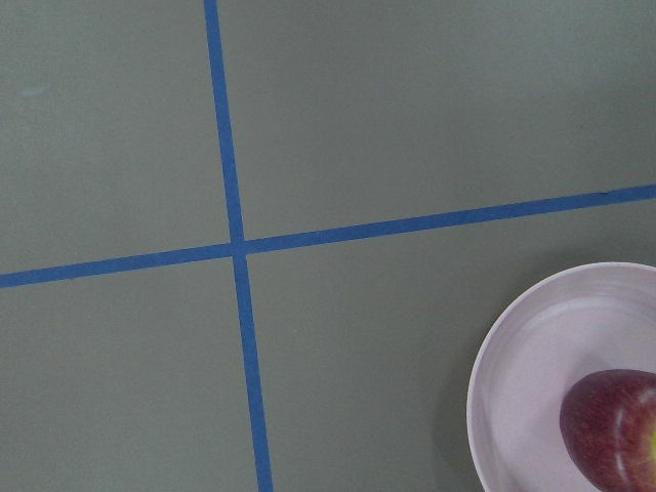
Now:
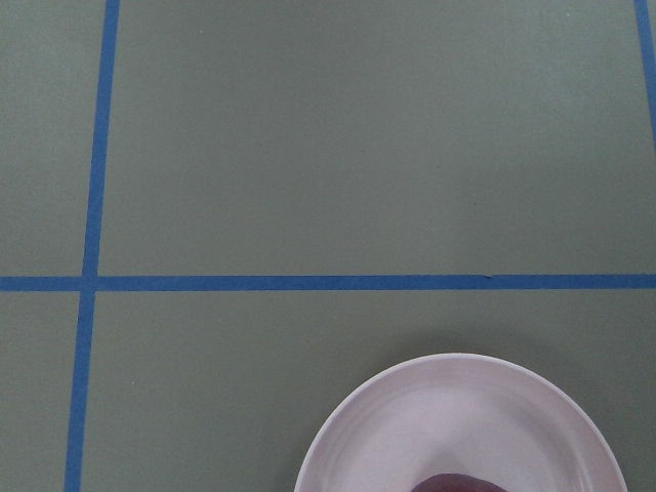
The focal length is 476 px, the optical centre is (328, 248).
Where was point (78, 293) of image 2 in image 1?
[231, 258]
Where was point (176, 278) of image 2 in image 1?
[316, 233]
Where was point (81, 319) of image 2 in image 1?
[238, 281]
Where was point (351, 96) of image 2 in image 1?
[449, 41]
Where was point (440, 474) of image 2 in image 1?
[586, 374]
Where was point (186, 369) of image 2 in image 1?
[340, 313]
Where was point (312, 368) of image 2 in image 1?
[453, 297]
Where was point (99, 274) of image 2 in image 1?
[246, 238]
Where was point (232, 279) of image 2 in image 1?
[367, 227]
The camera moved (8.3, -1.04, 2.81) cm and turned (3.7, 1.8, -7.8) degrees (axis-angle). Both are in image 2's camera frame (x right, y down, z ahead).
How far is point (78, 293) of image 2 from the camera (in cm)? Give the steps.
Same point in image 1: (231, 258)
Lens distortion: small
Without the rotation = (231, 258) rotated by (-3.7, -1.8, 7.8) degrees = (213, 274)
Parallax in x = 213 - 78 = 135 px
Pixels from centre = 213 - 328 = -115 px
Depth = (focal length * move right - pixels from centre * move ahead) / parallax = (476 * 8.3 - (-115) * 2.81) / 135 = (3950.8 - (-323.15)) / 135 = 4273.95 / 135 = 31.7 cm
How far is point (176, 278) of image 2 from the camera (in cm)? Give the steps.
Same point in image 1: (316, 233)
Lens distortion: small
Without the rotation = (316, 233) rotated by (-3.7, -1.8, 7.8) degrees = (301, 261)
Parallax in x = 301 - 176 = 125 px
Pixels from centre = 301 - 328 = -27 px
Depth = (focal length * move right - pixels from centre * move ahead) / parallax = (476 * 8.3 - (-27) * 2.81) / 125 = (3950.8 - (-75.87)) / 125 = 4026.67 / 125 = 32.2 cm
